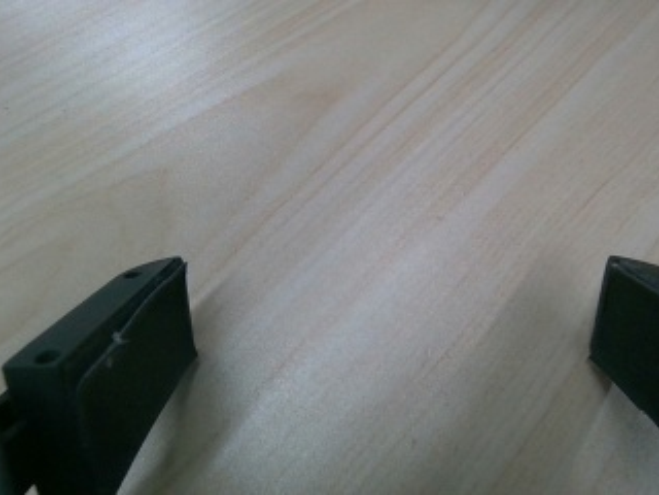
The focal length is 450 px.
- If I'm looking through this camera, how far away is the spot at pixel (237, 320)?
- 0.129 meters
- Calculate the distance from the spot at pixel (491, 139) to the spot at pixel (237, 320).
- 0.103 meters
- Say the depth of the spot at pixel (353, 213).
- 0.141 meters
